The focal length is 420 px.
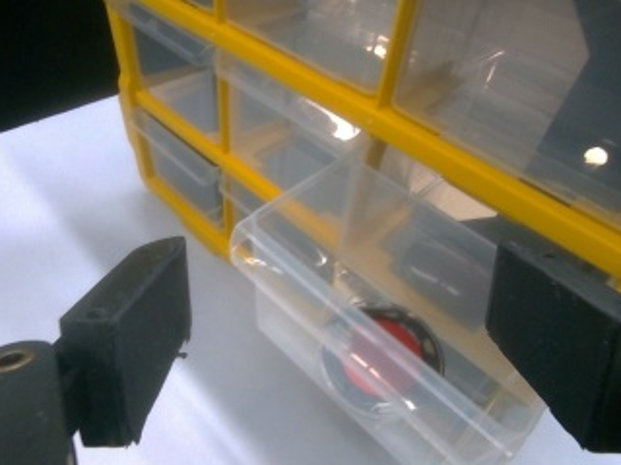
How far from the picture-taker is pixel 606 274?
0.523 ft

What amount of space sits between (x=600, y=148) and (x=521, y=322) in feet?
0.31

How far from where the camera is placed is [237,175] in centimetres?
31.2

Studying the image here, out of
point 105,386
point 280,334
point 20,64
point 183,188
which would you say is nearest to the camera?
point 105,386

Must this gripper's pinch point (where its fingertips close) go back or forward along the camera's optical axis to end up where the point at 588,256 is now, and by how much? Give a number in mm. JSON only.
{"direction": "forward", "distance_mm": 46}

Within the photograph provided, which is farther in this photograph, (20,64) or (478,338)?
(20,64)

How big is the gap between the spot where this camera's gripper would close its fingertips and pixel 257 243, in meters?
0.06

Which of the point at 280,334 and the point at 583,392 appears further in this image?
the point at 280,334

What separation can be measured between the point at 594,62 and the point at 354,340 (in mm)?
123

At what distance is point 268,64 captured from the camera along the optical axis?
0.761 feet

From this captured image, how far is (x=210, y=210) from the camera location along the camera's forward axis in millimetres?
373

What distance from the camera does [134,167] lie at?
47.3cm

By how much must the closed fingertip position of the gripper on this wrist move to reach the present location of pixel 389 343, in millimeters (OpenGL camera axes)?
(19, -30, -25)

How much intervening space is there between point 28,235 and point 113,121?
0.647 ft

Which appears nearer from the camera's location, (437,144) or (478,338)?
(437,144)

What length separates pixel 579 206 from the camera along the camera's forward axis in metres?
0.16

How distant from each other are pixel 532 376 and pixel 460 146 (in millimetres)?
118

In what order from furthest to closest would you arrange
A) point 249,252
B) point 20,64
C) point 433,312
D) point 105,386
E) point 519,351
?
1. point 20,64
2. point 433,312
3. point 249,252
4. point 519,351
5. point 105,386

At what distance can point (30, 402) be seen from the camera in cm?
5.1

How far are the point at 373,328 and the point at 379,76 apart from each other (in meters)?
0.12

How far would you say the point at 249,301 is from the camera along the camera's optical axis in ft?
1.22

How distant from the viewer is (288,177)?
0.28m

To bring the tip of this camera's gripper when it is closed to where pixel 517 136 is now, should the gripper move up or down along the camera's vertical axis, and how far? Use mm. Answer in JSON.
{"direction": "up", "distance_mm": 44}

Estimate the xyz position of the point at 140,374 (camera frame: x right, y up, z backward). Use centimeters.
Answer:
(-3.0, -2.5, -7.3)

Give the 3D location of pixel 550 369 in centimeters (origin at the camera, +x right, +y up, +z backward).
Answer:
(4.6, -2.6, -8.2)

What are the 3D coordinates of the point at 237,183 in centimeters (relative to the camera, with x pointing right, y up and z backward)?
(-5.6, 3.8, -32.2)

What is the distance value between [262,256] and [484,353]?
132 mm
